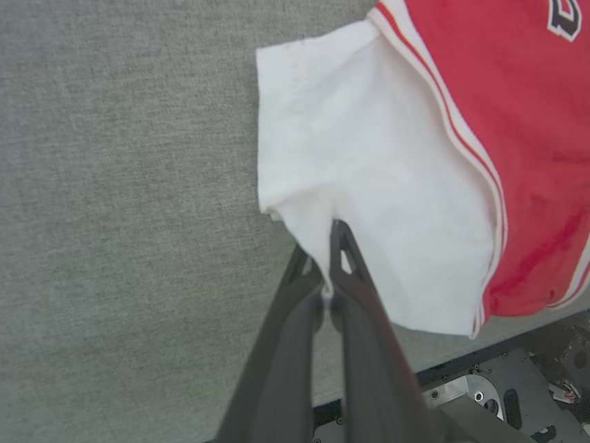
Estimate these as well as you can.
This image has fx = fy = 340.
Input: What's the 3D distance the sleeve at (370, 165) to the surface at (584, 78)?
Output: Approximately 13.1 cm
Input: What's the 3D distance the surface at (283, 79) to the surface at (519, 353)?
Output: Approximately 45.4 cm
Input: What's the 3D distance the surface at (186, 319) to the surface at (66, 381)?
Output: Approximately 5.0 cm
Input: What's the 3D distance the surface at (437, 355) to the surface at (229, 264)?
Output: Approximately 12.2 cm
